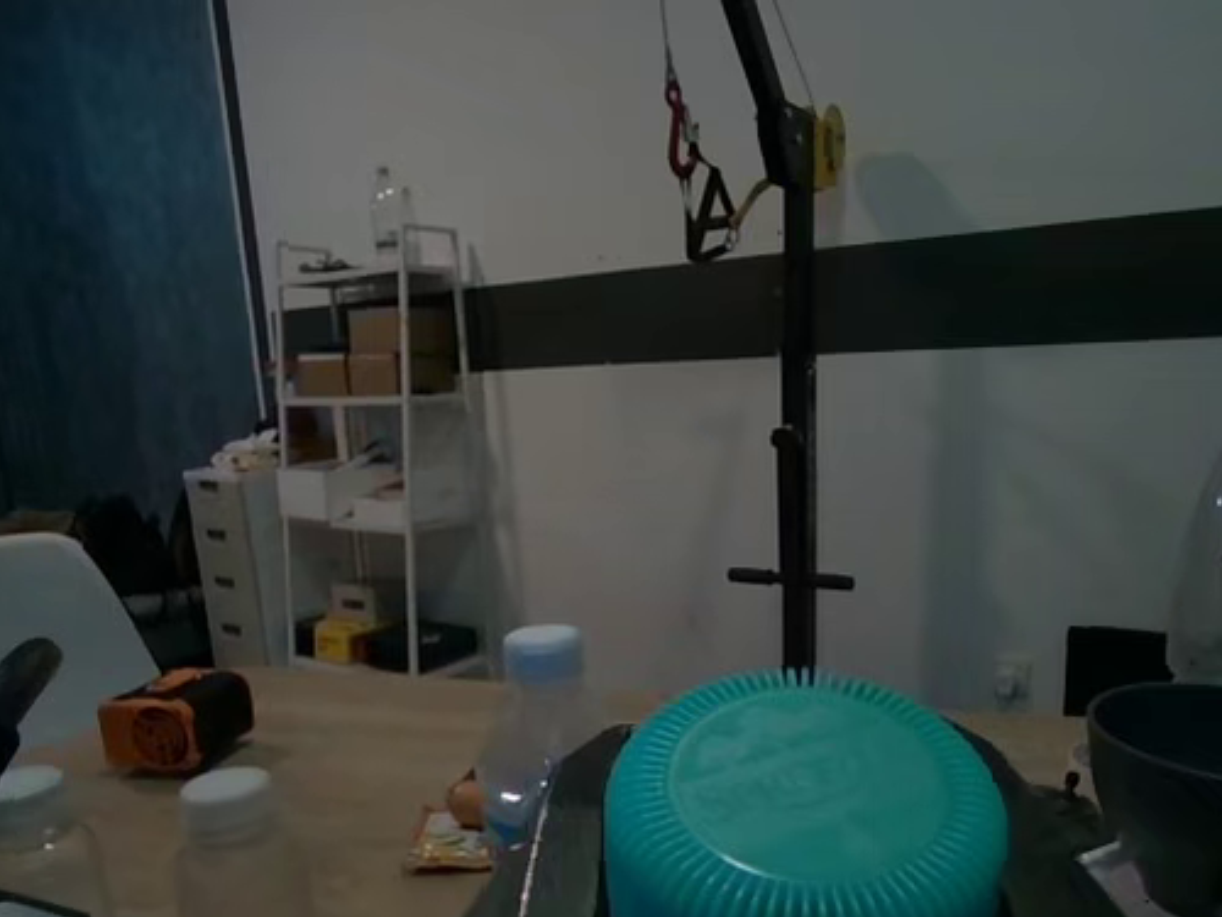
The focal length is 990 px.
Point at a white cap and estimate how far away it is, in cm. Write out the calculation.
Position in the image: (226, 805)
Edges: (227, 769), (227, 839)
Size in the image = 839 - 769 = 70 px
Physical size ≈ 3.3 cm
Distance from the camera = focal length × physical size / size in the image = 990 × 3.3 / 70 = 46.7 cm
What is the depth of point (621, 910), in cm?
6.8
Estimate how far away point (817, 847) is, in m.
0.065
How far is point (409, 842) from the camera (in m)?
0.648
